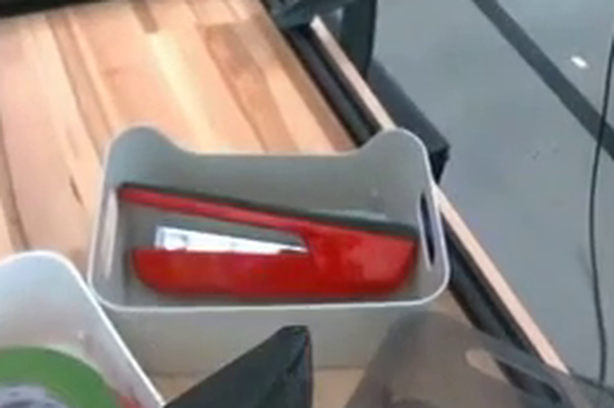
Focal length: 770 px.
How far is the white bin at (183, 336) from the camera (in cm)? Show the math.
Physical size ≈ 20.3 cm
Edges: (90, 251), (445, 251)
Size in pixels = 445 - 90 = 355 px
Depth = focal length · physical size / size in pixels = 770 · 20.3 / 355 = 44.0 cm
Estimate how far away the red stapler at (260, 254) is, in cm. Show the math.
Physical size ≈ 15.7 cm
Edges: (154, 239), (406, 276)
Size in pixels = √((406 - 154)² + (276 - 239)²) = 255 px
Depth = focal length · physical size / size in pixels = 770 · 15.7 / 255 = 47.4 cm
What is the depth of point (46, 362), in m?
0.39
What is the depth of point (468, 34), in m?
2.14
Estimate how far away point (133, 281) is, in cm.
46.7
